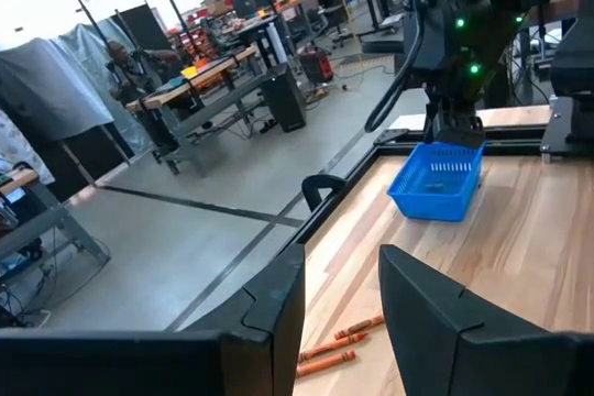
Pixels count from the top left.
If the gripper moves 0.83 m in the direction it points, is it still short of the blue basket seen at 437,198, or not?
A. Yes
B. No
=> B.
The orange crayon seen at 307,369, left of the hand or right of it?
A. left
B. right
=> A.
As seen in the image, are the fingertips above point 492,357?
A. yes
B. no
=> A.
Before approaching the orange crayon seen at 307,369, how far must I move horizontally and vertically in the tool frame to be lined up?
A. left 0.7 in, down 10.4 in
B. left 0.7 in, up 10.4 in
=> A.
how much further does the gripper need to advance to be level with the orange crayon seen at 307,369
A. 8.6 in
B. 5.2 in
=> A.
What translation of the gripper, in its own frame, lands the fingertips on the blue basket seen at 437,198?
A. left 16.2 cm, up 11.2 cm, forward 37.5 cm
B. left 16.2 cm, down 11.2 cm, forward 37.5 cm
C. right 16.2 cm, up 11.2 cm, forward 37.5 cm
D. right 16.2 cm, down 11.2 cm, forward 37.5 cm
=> D.
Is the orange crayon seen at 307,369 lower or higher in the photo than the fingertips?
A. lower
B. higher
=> A.
